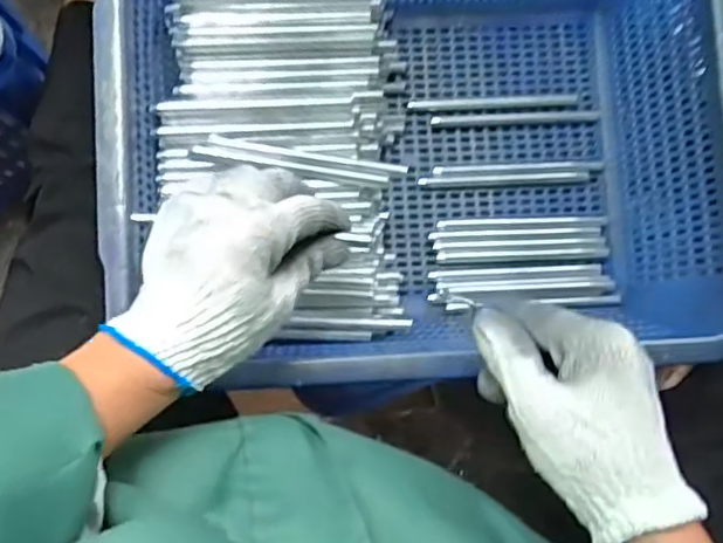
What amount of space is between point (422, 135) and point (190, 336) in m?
0.323

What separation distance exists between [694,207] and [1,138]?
25.65 inches

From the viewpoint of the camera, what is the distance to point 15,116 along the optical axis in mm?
704

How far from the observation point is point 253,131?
521mm

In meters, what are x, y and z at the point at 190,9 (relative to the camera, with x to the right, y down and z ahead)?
(-0.128, -0.196, 0.524)

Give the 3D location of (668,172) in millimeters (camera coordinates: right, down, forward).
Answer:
(242, -78, 550)

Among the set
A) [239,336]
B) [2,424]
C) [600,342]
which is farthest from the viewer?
[239,336]

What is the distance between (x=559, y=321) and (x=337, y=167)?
0.228 metres

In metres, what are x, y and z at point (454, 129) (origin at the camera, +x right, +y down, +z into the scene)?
(0.081, -0.124, 0.608)

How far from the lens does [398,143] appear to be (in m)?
0.601

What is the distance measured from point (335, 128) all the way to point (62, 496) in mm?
323

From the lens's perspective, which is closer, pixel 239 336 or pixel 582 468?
pixel 582 468

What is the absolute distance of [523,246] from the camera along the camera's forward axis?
60.0 cm

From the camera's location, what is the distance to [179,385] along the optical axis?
1.159ft

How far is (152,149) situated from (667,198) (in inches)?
15.58

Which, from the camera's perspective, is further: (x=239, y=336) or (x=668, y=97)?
(x=668, y=97)

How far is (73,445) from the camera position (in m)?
0.307

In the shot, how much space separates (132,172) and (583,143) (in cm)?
38.0

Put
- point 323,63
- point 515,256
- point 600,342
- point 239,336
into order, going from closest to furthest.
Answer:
1. point 600,342
2. point 239,336
3. point 323,63
4. point 515,256

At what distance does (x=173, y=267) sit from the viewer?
0.371m

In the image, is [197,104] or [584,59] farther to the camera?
[584,59]

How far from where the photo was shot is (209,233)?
368 millimetres

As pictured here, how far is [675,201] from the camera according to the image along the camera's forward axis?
0.542 meters
